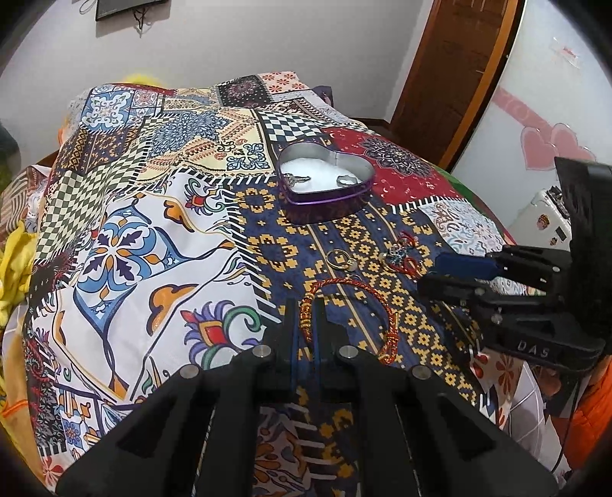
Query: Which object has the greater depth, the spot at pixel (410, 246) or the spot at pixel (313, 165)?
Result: the spot at pixel (313, 165)
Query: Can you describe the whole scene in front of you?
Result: A bed with a colourful patchwork-print cover fills most of the view, with a purple heart-shaped container and some beaded and ring-like jewellery lying on it. Black gripper parts reach in from the bottom, and another black robotic device is on the right. Behind the bed are a pale wall and a brown door, with pink hearts on the wall at the right.
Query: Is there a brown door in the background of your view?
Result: Yes, there is.
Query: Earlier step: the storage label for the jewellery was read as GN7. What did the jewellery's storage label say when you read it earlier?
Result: GN7
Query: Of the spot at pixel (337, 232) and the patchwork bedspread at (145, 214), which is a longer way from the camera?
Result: the spot at pixel (337, 232)
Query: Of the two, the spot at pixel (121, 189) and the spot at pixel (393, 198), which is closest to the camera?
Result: the spot at pixel (121, 189)
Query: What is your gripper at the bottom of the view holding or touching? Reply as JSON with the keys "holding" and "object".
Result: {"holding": true, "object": "reddish-orange beaded loop"}
